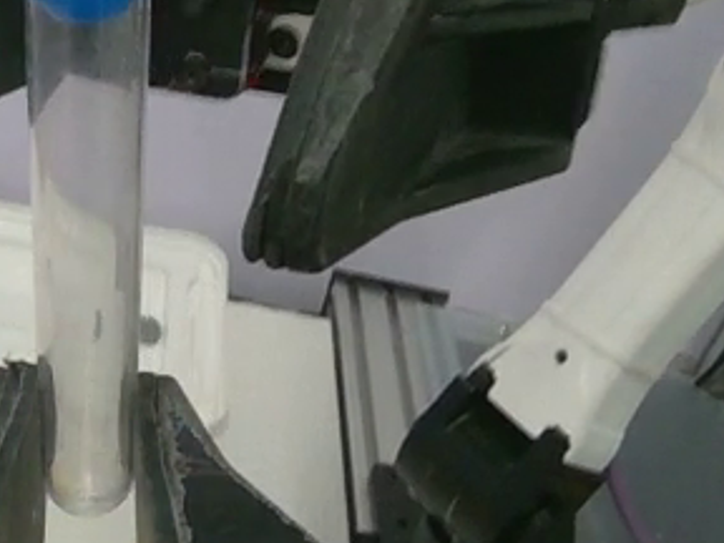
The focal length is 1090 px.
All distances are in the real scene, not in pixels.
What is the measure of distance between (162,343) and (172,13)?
0.567m

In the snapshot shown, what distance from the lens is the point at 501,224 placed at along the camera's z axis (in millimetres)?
860

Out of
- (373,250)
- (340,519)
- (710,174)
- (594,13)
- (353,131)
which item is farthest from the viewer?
(373,250)

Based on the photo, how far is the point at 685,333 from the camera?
0.537m

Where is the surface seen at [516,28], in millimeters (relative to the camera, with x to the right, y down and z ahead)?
(22, -35, 168)

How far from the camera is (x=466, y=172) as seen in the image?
0.167 metres

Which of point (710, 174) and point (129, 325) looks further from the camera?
point (710, 174)

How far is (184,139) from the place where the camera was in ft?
2.641

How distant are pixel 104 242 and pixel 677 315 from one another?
44.3cm

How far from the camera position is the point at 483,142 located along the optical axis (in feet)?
0.582

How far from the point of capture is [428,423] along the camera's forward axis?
560 millimetres

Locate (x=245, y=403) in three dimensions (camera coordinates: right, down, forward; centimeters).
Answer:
(-7.9, 8.8, 72.8)

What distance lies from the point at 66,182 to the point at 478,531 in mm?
459

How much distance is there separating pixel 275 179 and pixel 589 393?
43.6 centimetres

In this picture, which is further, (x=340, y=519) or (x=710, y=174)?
(x=340, y=519)

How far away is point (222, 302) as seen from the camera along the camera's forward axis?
2.566 feet

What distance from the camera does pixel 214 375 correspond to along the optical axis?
0.724 m

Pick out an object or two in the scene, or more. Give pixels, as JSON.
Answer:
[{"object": "clear tube", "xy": [84, 209]}]
